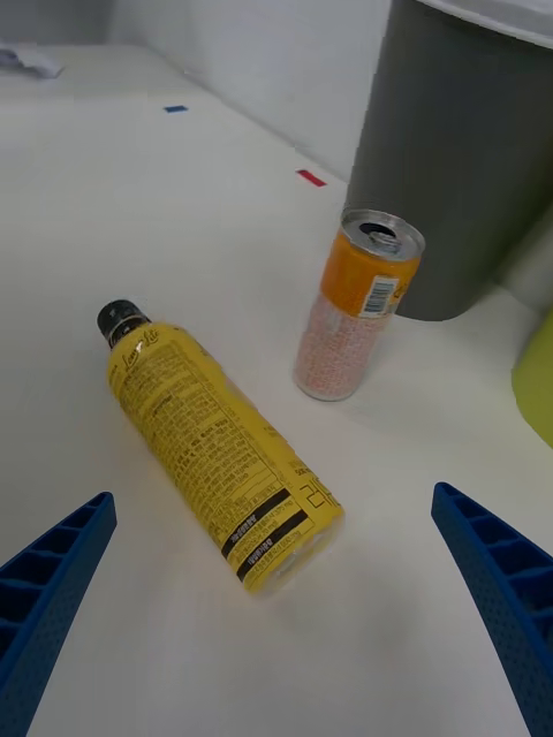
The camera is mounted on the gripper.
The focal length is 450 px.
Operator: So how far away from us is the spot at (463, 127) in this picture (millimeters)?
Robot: 306 mm.
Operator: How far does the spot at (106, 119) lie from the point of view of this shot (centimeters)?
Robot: 61.2 cm.
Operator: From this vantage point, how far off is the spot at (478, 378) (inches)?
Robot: 15.9 in.
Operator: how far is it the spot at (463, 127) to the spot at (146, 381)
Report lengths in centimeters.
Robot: 27.0 cm.
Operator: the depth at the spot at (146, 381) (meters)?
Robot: 0.258 m.
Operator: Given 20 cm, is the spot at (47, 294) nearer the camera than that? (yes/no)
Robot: No.
